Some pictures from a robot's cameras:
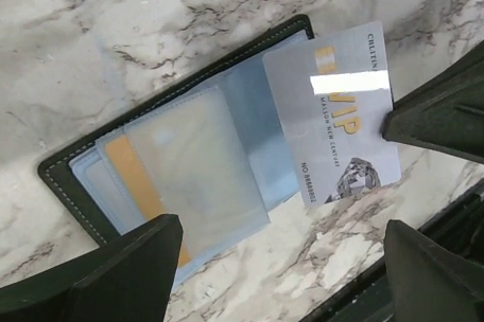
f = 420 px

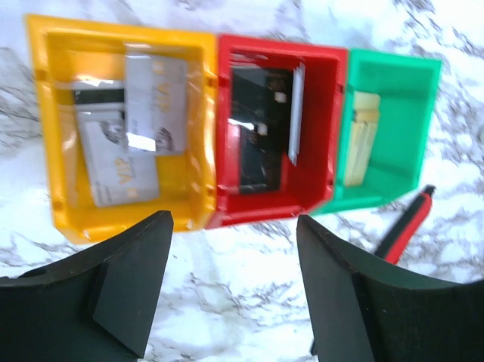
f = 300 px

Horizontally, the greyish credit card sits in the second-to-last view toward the right.
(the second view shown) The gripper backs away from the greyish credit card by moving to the right.
